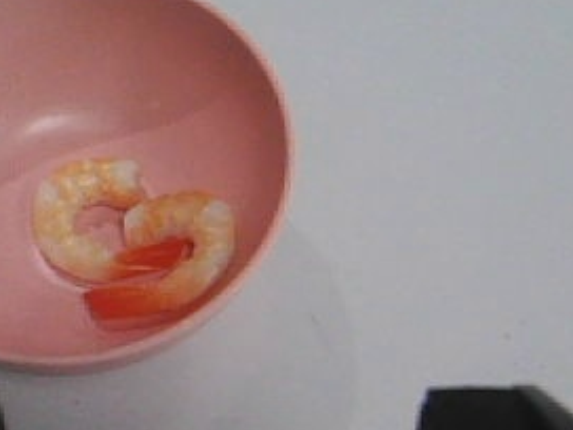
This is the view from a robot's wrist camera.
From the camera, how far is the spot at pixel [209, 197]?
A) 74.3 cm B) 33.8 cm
B
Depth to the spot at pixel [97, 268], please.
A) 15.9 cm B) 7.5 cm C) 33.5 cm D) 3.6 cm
C
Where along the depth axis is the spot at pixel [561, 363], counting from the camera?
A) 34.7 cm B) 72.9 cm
A
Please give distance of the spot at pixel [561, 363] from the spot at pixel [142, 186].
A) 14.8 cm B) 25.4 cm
A
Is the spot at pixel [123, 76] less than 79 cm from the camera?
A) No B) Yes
B
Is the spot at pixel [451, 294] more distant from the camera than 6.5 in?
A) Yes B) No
A
